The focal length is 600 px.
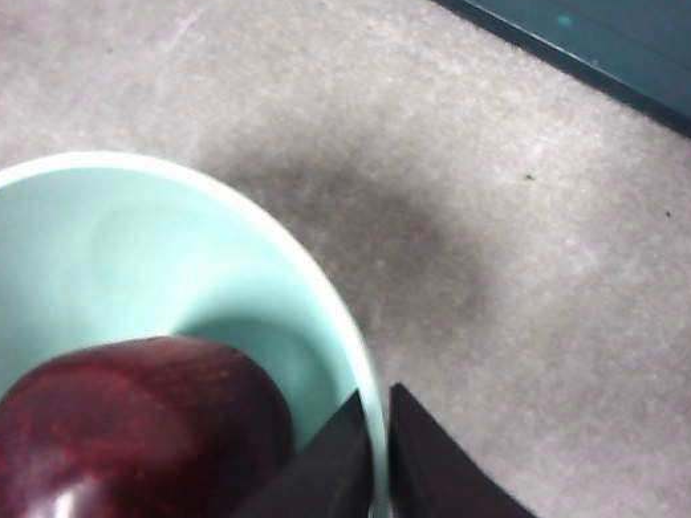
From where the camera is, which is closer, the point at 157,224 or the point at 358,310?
the point at 157,224

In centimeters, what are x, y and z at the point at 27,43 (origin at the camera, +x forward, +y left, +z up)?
(19.2, 9.9, 6.7)

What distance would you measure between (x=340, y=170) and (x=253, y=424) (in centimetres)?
7.4

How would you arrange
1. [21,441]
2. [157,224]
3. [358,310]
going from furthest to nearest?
[358,310] > [157,224] > [21,441]

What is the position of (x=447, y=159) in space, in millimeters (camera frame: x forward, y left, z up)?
(156, -27, 26)

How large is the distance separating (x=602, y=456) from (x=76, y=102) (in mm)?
177

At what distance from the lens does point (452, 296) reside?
0.153 meters

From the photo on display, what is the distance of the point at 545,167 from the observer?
15.0 centimetres

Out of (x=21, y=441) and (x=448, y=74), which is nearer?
(x=21, y=441)

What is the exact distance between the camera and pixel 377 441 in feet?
0.335

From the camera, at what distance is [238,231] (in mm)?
132

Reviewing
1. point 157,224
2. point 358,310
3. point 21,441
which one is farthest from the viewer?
point 358,310

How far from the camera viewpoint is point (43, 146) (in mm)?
188

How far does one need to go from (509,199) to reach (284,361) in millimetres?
72

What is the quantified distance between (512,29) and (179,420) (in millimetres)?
120

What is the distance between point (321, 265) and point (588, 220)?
7.0cm

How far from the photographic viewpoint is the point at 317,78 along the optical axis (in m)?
0.167

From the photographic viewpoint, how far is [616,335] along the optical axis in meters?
0.142

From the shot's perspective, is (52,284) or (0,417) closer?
(0,417)

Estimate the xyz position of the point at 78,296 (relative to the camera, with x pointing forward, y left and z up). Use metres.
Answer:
(0.150, 0.065, -0.009)

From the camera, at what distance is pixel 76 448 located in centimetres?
9.7

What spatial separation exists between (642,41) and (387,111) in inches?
2.57

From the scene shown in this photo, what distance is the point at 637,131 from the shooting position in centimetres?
14.5
